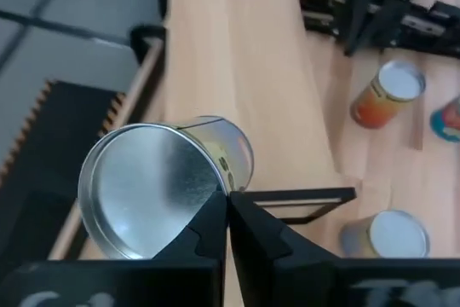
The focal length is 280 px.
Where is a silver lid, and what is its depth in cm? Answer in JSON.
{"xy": [401, 80], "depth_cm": 39.7}
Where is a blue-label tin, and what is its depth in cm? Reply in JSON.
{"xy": [451, 118], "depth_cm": 43.4}
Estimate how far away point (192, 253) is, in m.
0.06
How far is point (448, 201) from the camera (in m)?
0.43
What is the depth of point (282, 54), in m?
0.36
